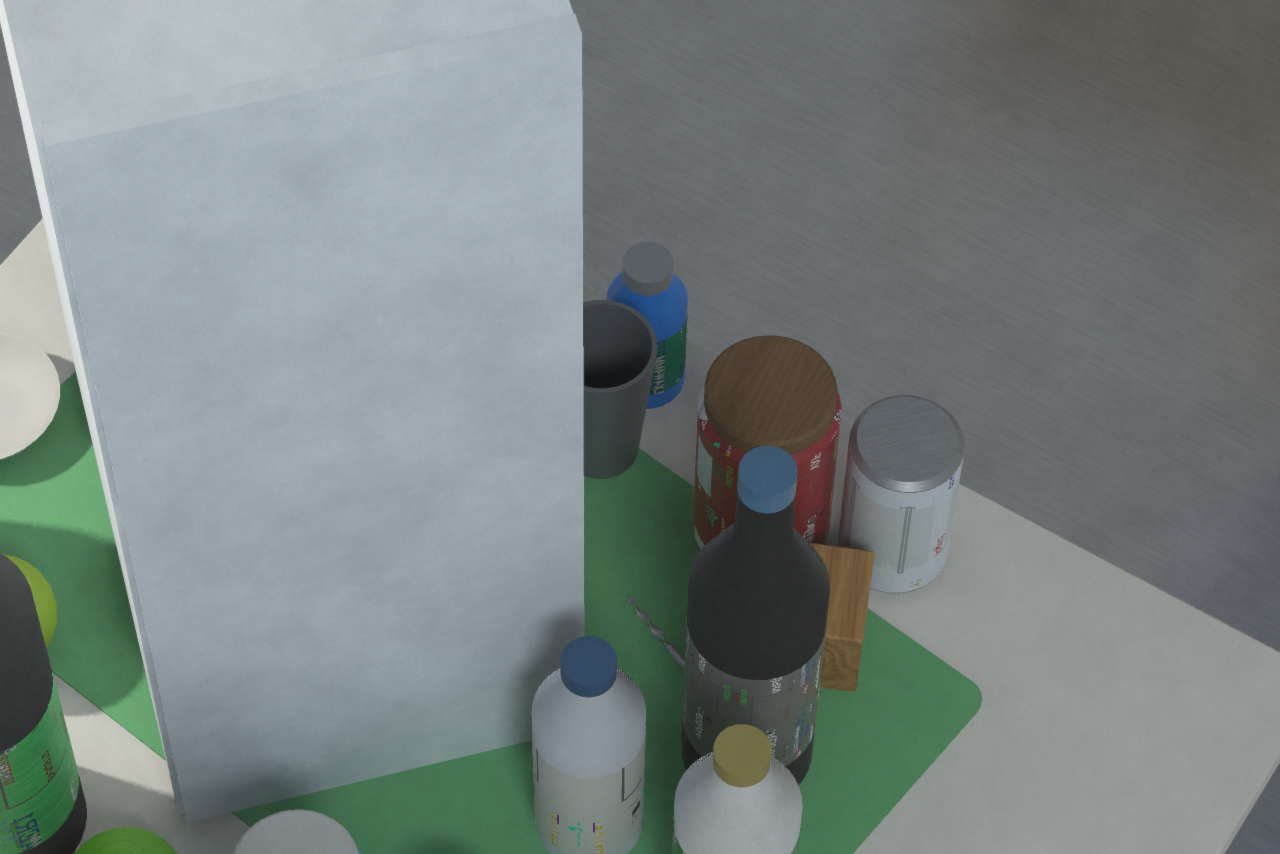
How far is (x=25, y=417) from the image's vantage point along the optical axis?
86.74 inches

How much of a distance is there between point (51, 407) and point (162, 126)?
67.7 centimetres

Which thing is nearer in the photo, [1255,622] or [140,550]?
[140,550]

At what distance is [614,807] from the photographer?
1.99m

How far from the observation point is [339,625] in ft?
6.31

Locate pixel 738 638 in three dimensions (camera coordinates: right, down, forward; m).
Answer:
(0.052, 0.112, 1.912)

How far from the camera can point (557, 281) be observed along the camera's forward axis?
1.71 m

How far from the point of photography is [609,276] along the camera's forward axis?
11.228 feet

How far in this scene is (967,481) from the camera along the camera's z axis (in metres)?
3.30

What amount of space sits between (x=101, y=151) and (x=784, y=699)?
590 millimetres

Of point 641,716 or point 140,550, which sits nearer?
point 140,550

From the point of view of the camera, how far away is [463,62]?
155.8 cm

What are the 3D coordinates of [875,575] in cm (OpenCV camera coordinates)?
(13.9, 8.8, 213.3)

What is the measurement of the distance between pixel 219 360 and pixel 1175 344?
1.83m

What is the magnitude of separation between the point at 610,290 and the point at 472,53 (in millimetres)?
610

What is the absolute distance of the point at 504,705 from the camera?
204.7cm
